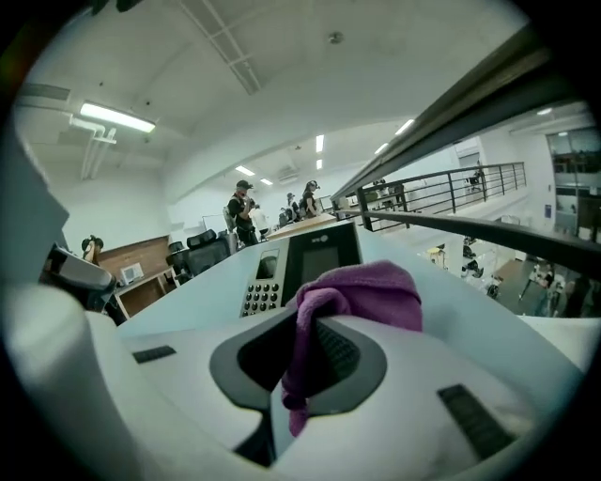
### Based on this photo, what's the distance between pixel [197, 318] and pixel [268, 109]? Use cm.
around 296.3 centimetres

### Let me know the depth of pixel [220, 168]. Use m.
around 2.322 metres

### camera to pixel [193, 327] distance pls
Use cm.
around 20.4 centimetres

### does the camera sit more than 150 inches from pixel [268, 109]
no

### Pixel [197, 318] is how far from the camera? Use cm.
around 23.5 centimetres

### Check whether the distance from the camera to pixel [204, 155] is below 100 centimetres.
no

